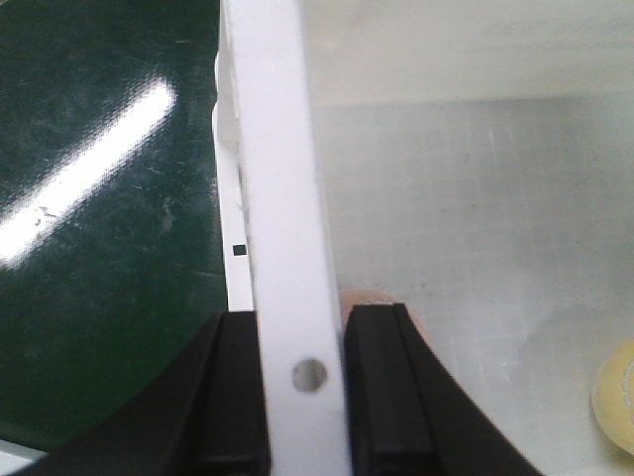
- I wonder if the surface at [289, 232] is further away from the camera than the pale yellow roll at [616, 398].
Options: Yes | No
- No
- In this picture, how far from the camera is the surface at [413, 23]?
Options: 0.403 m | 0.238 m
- 0.238 m
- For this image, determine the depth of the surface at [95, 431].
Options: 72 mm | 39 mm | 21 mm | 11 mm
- 72 mm
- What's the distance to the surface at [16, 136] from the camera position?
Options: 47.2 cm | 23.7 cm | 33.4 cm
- 33.4 cm
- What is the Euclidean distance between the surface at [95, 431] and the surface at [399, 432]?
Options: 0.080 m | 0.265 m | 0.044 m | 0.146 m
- 0.044 m
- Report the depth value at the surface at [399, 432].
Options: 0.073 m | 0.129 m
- 0.073 m
